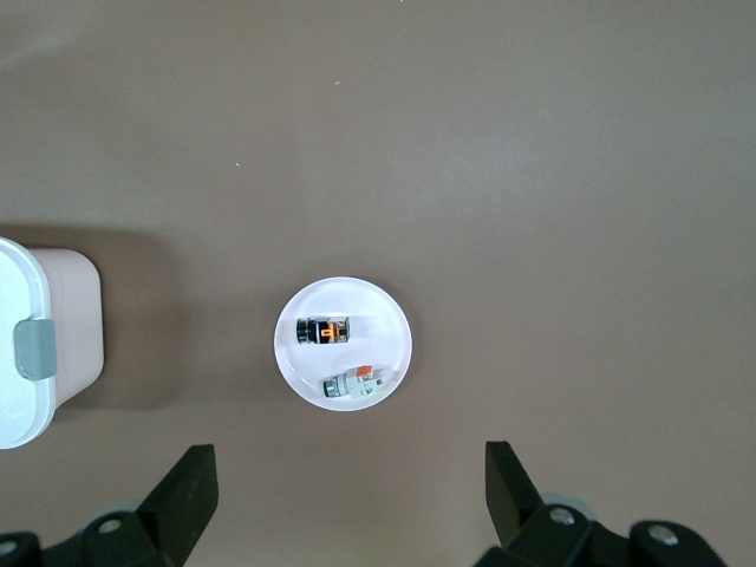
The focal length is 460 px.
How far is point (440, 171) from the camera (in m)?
0.59
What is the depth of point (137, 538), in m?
0.10
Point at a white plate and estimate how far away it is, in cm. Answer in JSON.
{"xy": [379, 327], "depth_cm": 61.6}
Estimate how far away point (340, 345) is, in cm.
62.1
